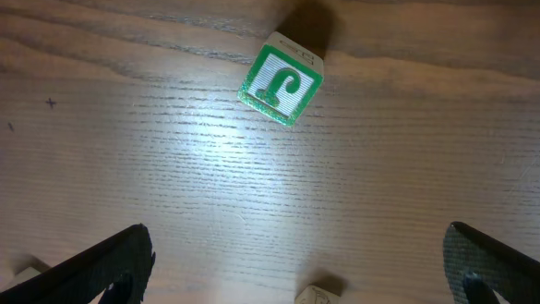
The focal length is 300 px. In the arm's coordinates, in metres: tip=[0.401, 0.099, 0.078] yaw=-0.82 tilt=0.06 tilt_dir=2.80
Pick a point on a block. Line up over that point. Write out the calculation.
Block: at (283, 79)
Going straight down, the gripper lands at: (301, 128)
Offset right in the picture ~ -0.007 m
Offset up in the picture ~ 0.038 m
Picture right, in the arm's axes = (cos(yaw), sin(yaw)) = (cos(-0.82), sin(-0.82)) = (0.682, -0.731)
Picture up, in the arm's axes = (-sin(yaw), cos(yaw)) = (0.731, 0.682)
Move = offset right * picture right + offset up * picture up = -0.007 * (0.682, -0.731) + 0.038 * (0.731, 0.682) = (0.023, 0.031) m
Target = tip + move = (0.401, 0.099) + (0.023, 0.031) = (0.424, 0.130) m
Distance to move = sqrt(0.023**2 + 0.031**2) = 0.039 m
Lined up before moving (within 0.02 m)? 0.039 >= 0.02, so no
